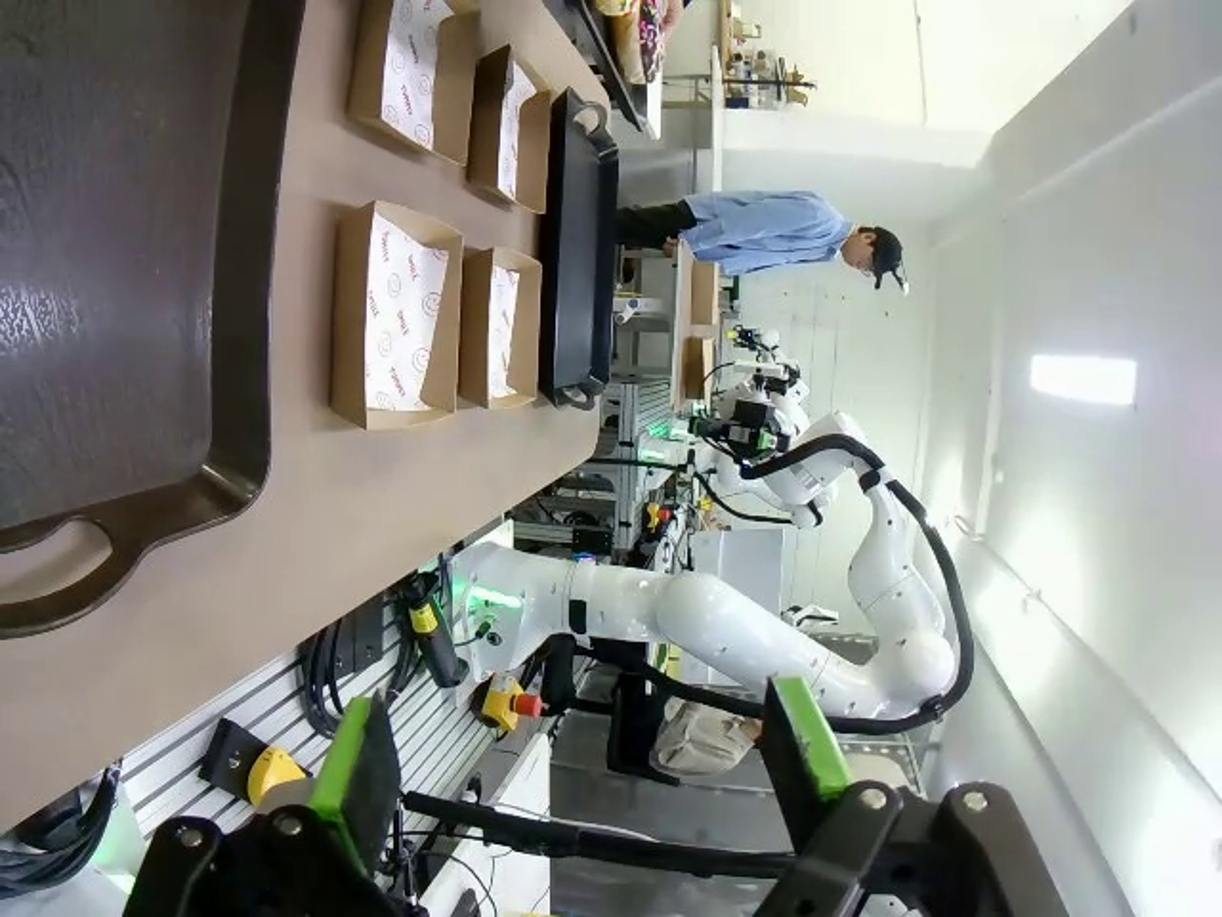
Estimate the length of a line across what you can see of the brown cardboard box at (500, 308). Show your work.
Physical span: about 15.6 cm
Opposite edges: (497, 408), (503, 249)
Span in pixels = sqrt((503 - 497)^2 + (408 - 249)^2) = 159 px
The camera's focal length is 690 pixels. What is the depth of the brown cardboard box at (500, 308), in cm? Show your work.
Distance from the camera = focal length * physical span / span in pixels = 690 * 15.6 / 159 = 67.7 cm
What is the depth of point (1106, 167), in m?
2.306
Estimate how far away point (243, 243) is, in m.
0.300
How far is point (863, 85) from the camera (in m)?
4.205
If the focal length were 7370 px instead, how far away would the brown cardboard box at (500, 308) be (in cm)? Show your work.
Distance from the camera = focal length * physical span / span in pixels = 7370 * 15.6 / 159 = 723.1 cm
